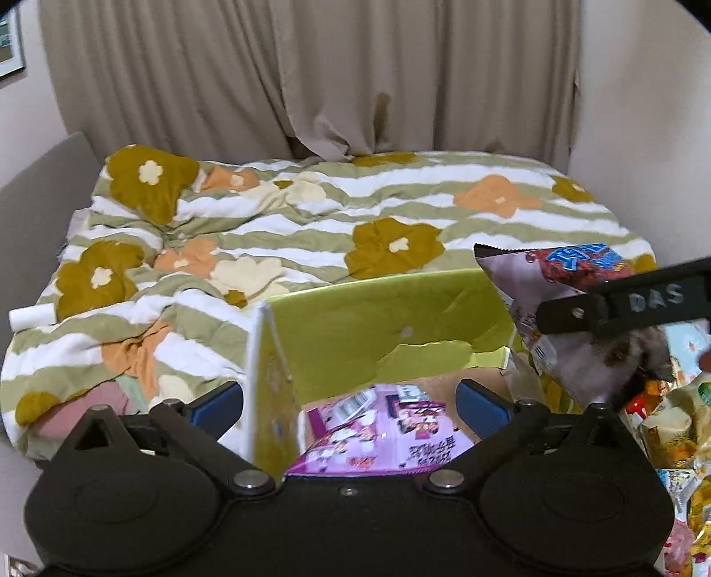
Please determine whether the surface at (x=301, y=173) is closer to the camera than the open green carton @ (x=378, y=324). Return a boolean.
False
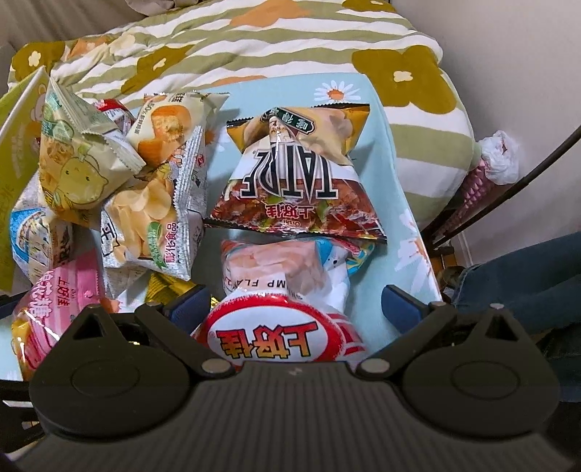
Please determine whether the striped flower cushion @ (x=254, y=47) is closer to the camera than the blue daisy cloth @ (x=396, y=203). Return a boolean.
False
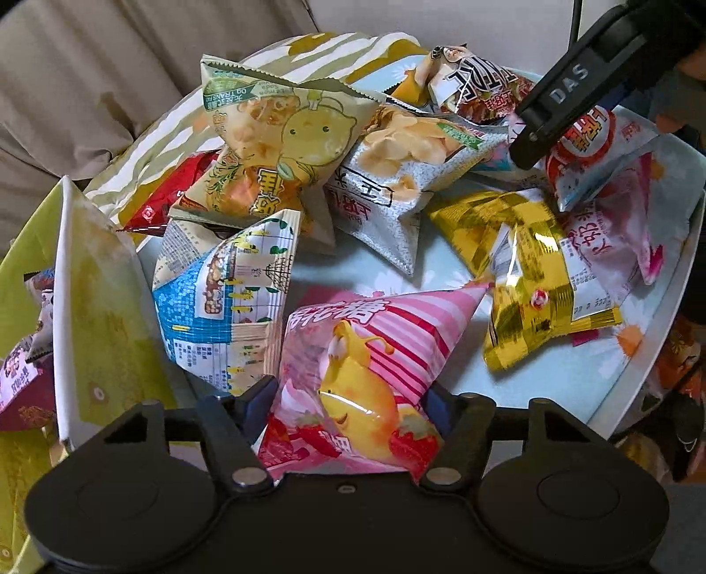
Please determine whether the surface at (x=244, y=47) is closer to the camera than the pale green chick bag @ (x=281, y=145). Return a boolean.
False
